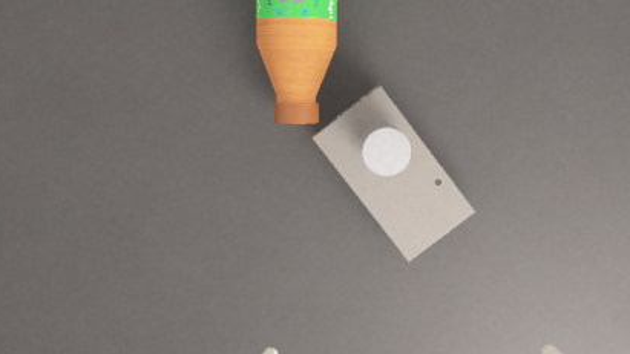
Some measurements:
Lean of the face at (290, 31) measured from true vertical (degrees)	85°
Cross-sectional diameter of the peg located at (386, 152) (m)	0.029 m
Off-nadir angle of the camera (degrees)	10°
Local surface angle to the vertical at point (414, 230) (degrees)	90°
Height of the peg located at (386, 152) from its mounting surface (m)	0.049 m
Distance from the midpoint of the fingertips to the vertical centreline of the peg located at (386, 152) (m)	0.028 m
